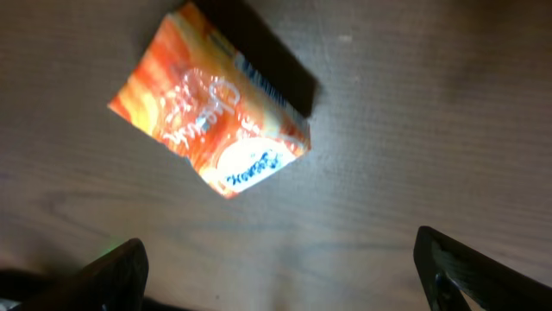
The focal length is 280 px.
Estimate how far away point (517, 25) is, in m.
0.100
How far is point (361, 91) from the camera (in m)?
0.125
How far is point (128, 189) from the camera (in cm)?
20.0
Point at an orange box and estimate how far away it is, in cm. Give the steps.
Position in the image: (196, 98)
Edge pixels: (146, 50), (267, 175)
Size in pixels = √((267 − 146)² + (175 − 50)²) = 174 px
Actual size ≈ 6.7 cm
Depth = focal length × actual size / size in pixels = 280 × 6.7 / 174 = 10.8 cm
